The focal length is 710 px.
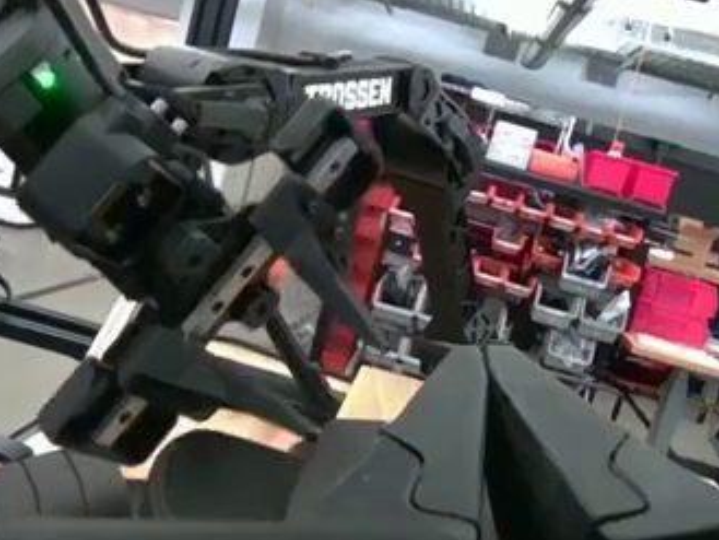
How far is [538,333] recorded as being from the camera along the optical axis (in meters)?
2.284

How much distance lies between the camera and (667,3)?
4307 mm

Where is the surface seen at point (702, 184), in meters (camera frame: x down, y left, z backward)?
(-0.547, -2.211, -4.385)

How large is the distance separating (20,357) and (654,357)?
238.4 cm

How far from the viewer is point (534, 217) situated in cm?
225.8

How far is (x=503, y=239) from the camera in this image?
2291 mm

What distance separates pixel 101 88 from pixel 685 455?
9.377ft

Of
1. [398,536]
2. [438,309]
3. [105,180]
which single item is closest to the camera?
[398,536]

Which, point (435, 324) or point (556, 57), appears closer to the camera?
point (435, 324)

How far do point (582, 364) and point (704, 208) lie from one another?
8.889ft

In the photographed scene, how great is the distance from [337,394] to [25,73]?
0.552m

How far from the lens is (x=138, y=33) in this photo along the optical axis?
4764 millimetres

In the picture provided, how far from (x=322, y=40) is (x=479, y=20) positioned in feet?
3.506

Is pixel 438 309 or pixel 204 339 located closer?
pixel 204 339

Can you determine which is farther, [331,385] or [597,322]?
[597,322]

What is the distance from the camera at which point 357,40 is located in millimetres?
4762

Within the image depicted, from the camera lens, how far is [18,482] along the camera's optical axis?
1.452 ft

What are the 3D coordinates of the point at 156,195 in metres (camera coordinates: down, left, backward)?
(-0.030, 0.081, -0.290)

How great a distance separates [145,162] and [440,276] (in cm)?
44.5

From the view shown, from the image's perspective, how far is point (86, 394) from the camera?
292mm

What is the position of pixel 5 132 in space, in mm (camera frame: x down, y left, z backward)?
(-57, 145, -300)

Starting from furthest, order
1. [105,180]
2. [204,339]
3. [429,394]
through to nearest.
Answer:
[204,339]
[105,180]
[429,394]

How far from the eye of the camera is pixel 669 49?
4353mm
